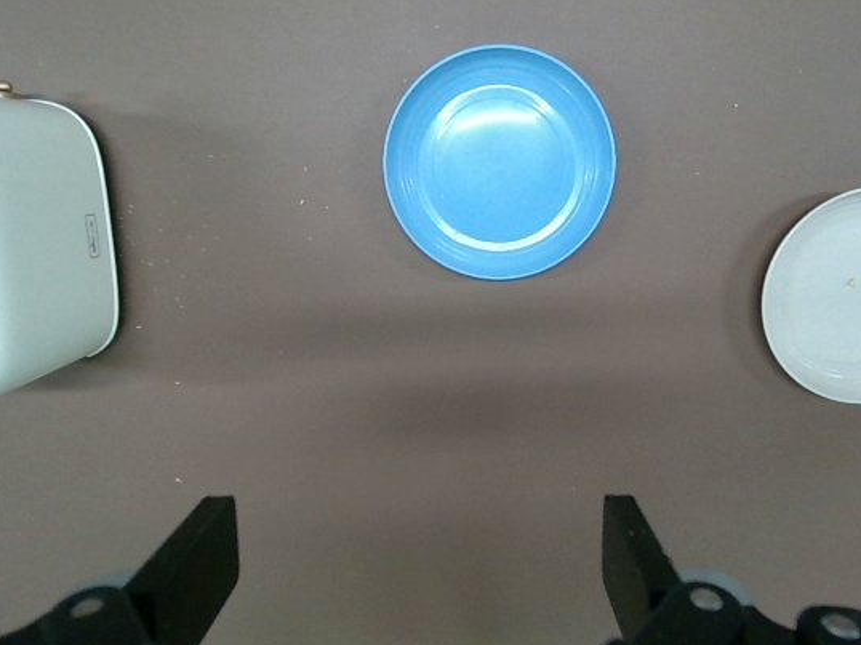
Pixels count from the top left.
Does hugging the right side of the frame give more or less clearance from the white toaster than hugging the left side? Answer: more
Scanning sideways across the image, starting from which edge, right or left, would the white toaster turn up sooner? Answer: left
